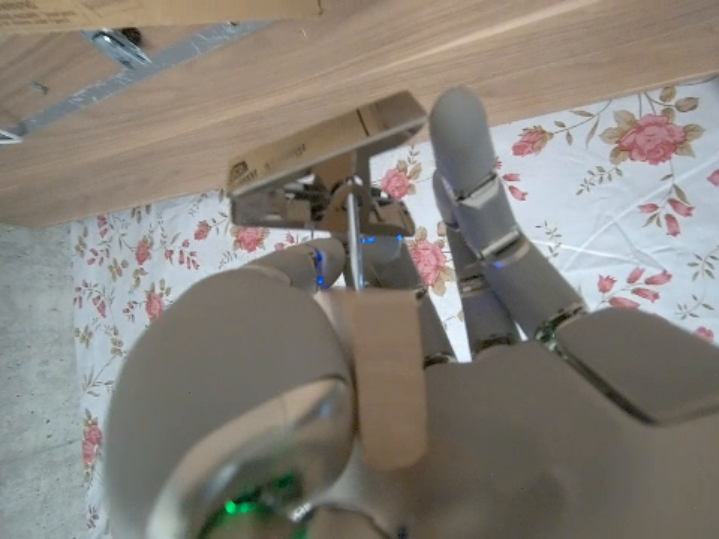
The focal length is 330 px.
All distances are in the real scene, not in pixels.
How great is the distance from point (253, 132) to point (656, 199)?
490 mm

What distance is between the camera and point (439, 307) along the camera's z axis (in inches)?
18.25

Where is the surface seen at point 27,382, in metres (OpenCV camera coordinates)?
(-0.793, 0.249, 0.793)

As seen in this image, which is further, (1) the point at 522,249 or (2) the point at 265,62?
(2) the point at 265,62

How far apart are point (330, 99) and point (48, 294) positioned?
0.912 meters

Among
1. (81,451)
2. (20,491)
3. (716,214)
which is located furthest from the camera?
(81,451)

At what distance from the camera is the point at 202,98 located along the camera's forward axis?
373 millimetres

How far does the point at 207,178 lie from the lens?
1.912 ft

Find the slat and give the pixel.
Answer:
(390, 375)

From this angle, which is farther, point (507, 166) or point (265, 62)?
point (507, 166)

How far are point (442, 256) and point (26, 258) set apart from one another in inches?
38.81

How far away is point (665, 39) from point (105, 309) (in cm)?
102.9

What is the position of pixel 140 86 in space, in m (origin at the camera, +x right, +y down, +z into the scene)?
(-0.226, -0.174, 0.349)

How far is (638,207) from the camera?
0.386 metres

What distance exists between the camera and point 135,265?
2.434 feet

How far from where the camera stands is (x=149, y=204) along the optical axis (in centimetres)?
69.1

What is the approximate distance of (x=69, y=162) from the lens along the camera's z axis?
0.502m

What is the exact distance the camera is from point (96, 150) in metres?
0.474
